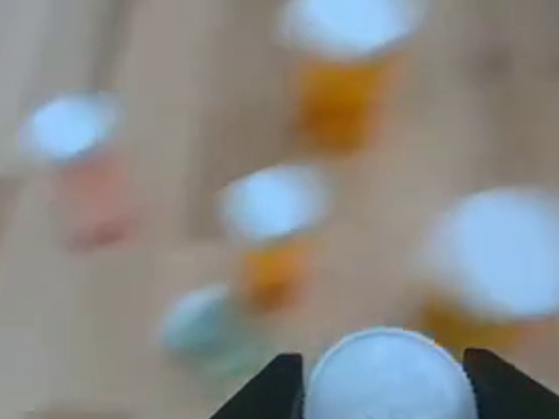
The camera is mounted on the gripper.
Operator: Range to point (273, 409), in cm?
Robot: approximately 8.1cm
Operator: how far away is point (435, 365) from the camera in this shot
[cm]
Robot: approximately 8.9cm
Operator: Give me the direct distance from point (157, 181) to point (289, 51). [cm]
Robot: approximately 10.2cm
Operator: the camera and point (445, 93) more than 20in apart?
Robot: nope
